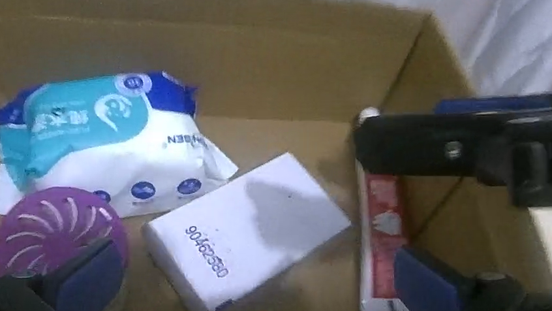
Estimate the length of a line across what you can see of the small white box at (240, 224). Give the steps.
Actual span ≈ 5.2 cm
Opposite edges: (218, 189), (274, 276)
Span in the image = √((274 − 218)² + (276 − 189)²) = 103 px
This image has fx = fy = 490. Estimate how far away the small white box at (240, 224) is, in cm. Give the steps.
Depth = focal length × actual span / span in the image = 490 × 5.2 / 103 = 24.7 cm
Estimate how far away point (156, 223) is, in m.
0.230
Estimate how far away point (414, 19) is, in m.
0.310
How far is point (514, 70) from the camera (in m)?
0.693
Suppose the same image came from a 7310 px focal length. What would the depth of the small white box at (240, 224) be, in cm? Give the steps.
Depth = focal length × actual span / span in the image = 7310 × 5.2 / 103 = 369.0 cm
